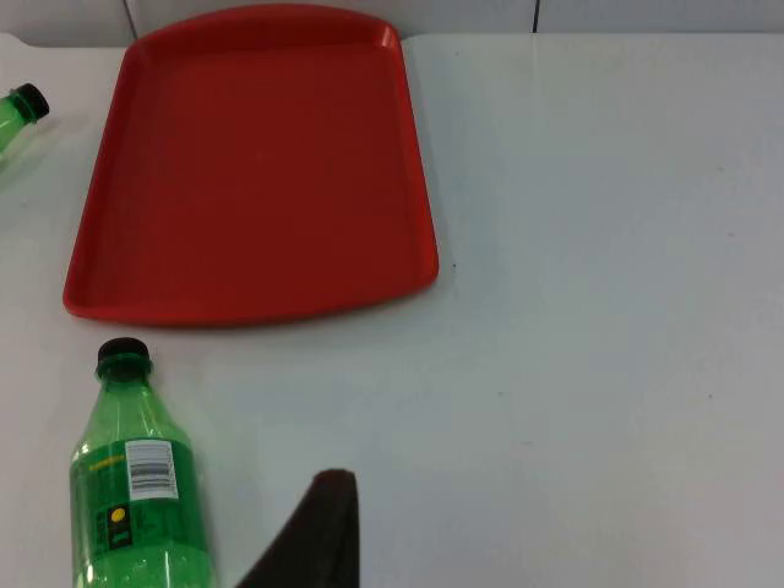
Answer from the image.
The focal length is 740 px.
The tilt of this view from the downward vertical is 42°.
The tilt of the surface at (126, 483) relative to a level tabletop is 8°.
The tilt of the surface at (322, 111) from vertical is 90°.
